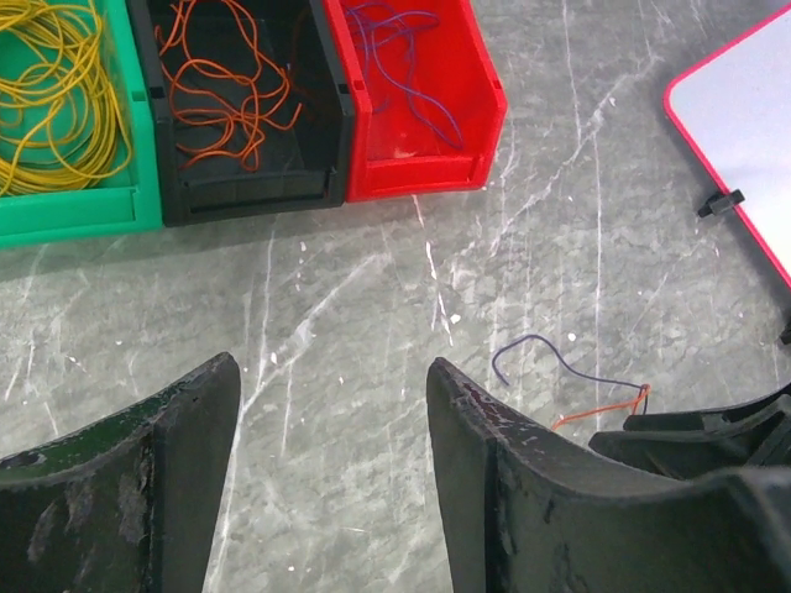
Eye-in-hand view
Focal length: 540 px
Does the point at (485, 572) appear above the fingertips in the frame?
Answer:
no
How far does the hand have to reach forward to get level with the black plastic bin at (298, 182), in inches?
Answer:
7.7
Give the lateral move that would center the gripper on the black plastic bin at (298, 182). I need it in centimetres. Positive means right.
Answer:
-3.1
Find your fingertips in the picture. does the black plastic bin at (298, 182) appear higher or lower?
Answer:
higher
